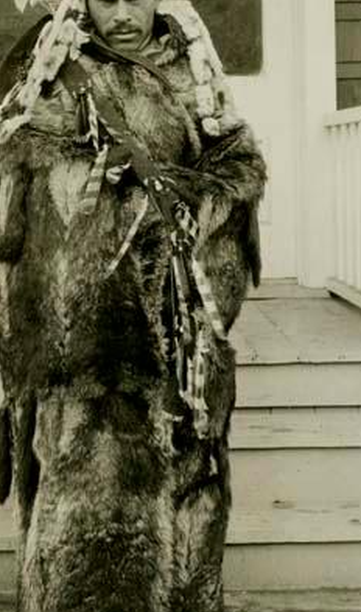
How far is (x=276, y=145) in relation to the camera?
5.03m

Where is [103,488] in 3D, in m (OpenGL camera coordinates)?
(-0.18, -0.42, -2.70)

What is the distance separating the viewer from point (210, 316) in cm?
273

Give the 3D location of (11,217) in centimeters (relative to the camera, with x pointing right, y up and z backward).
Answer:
(-38, 20, -266)

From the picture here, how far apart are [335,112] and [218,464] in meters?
2.25

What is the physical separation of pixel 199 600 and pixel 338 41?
2798mm

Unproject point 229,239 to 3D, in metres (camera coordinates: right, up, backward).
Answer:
(0.12, 0.16, -2.81)

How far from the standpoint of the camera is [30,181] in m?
2.67

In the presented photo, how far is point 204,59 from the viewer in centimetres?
280

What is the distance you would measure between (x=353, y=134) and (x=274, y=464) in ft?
4.82

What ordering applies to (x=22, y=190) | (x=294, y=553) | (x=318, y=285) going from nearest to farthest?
(x=22, y=190)
(x=294, y=553)
(x=318, y=285)

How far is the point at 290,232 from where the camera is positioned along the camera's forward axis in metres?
4.98

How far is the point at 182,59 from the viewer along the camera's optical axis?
2798 mm

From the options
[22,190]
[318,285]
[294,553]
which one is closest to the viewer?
[22,190]

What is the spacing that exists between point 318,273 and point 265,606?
187cm

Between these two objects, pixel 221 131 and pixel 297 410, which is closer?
pixel 221 131

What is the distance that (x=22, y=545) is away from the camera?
2.79 meters

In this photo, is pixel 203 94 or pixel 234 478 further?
pixel 234 478

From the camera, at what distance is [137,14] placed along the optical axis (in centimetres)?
270

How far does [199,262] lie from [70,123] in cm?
44

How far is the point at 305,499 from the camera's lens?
3706mm

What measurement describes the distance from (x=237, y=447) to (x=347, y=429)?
369 millimetres
